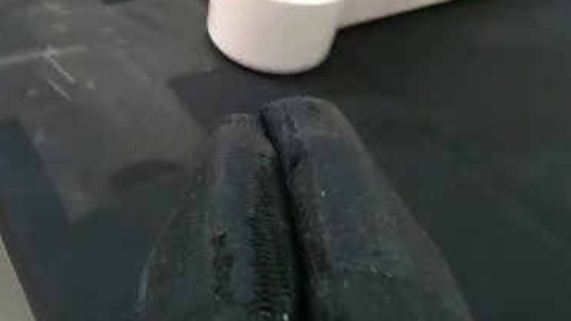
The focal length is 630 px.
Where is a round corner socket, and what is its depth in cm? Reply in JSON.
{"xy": [277, 30], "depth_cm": 24.2}
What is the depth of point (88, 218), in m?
0.185
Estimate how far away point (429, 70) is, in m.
0.276
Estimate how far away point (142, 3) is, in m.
0.280
